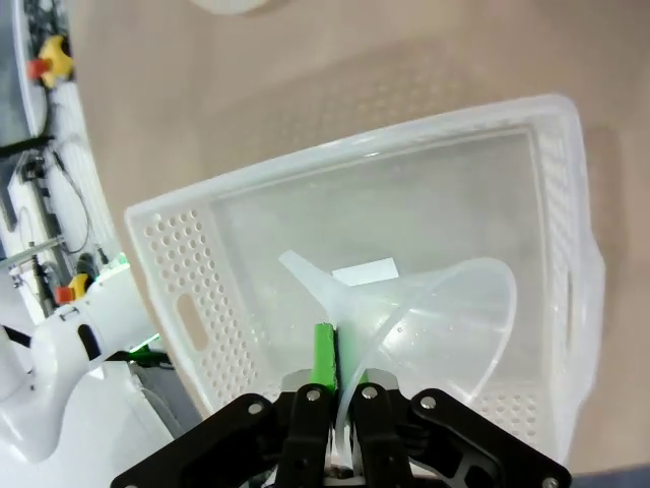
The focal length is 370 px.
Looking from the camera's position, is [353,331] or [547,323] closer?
[353,331]

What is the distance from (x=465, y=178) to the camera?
0.708 ft

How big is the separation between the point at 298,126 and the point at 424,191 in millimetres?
99

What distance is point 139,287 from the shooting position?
0.414 m

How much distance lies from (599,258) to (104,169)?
487mm

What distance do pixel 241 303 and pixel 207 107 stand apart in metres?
0.180

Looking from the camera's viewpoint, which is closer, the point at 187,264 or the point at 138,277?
the point at 187,264

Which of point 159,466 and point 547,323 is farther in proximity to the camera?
point 547,323

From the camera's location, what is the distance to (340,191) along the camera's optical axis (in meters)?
0.257

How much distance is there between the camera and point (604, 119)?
0.162 meters

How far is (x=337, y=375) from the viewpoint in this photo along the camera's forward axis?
117 millimetres

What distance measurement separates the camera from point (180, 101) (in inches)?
11.37

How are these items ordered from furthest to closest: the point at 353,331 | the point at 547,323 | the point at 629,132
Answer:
1. the point at 547,323
2. the point at 629,132
3. the point at 353,331

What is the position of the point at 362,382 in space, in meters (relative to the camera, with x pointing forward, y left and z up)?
(0.106, -0.010, -0.041)

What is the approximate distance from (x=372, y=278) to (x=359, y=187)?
68mm

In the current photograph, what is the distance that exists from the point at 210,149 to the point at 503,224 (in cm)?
23.5

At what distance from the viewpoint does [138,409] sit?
92.29 inches

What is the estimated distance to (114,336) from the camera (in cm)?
51.8

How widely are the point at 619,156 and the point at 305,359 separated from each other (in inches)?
11.99

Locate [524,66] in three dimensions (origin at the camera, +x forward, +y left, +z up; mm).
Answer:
(173, -114, 105)

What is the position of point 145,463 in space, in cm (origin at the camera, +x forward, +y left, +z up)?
(7.0, 4.4, -5.2)

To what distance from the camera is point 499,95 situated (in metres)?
0.187

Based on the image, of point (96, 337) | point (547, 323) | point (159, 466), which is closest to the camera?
point (159, 466)
